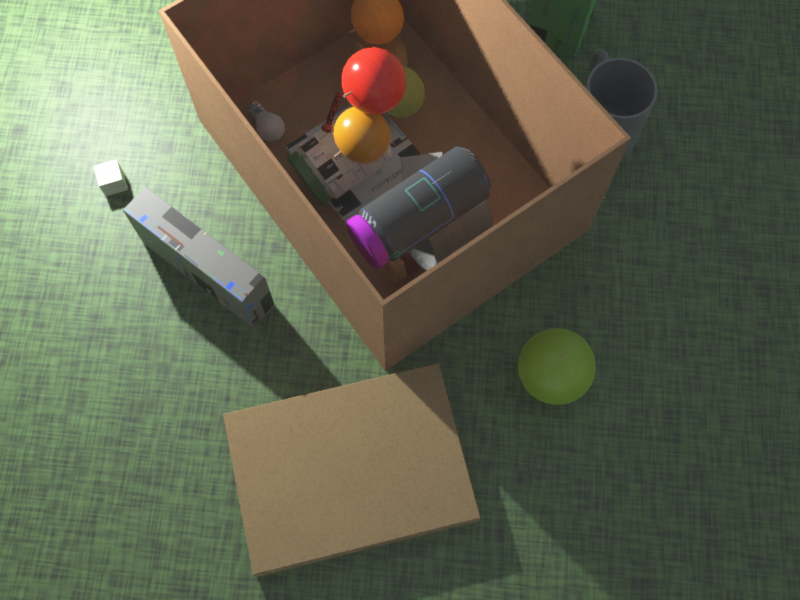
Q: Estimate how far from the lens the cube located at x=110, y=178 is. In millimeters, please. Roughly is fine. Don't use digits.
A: One thousand one hundred thirty-six millimetres
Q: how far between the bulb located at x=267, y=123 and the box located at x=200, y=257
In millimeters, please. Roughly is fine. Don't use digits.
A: Two hundred twelve millimetres
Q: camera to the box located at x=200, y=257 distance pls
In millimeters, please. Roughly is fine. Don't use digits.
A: One thousand thirty-five millimetres
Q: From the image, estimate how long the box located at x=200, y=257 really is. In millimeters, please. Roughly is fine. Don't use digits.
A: One hundred ninety-four millimetres
